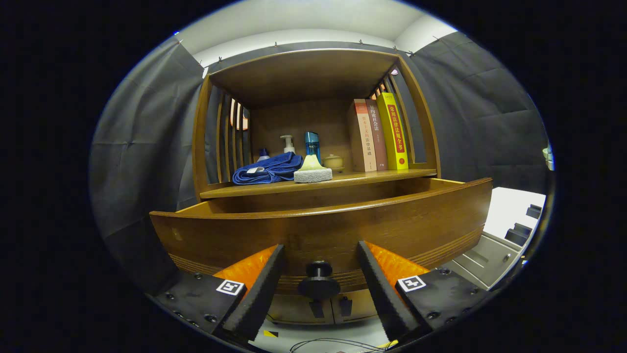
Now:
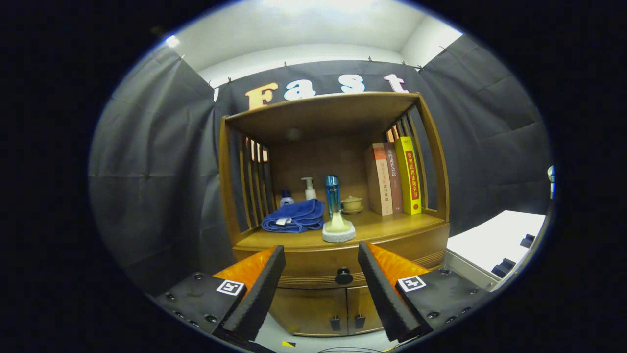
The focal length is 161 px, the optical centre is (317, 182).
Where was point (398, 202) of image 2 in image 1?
[383, 157]
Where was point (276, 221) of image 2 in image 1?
[247, 171]
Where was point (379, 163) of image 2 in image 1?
[360, 117]
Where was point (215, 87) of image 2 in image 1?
[205, 66]
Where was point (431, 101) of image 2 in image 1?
[421, 81]
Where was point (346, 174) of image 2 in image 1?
[328, 134]
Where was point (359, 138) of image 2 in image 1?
[342, 101]
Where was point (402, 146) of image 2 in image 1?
[384, 101]
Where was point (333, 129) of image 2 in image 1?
[315, 89]
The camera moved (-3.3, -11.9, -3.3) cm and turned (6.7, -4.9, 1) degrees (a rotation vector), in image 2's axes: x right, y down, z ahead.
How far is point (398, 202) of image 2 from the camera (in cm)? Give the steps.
In image 1: (383, 157)
Lens distortion: too large to triangulate
Estimated depth ≈ 51.4 cm
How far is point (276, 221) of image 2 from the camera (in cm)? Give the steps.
In image 1: (247, 171)
Lens distortion: too large to triangulate
Estimated depth ≈ 46.0 cm
